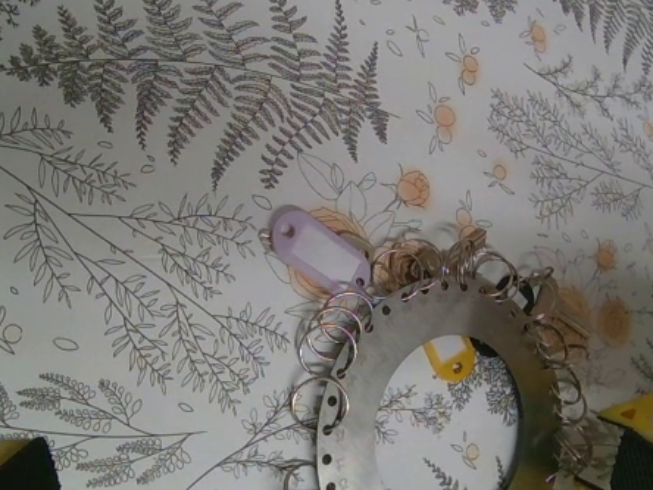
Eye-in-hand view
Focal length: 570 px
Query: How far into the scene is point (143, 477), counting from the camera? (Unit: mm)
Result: 197 mm.
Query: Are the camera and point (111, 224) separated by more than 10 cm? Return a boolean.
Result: True
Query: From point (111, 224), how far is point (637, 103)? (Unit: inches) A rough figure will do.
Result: 13 in.
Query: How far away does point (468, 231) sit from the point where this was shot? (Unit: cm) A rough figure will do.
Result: 28 cm.
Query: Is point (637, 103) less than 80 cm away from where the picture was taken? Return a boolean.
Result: True
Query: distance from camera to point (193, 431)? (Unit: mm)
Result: 207 mm.
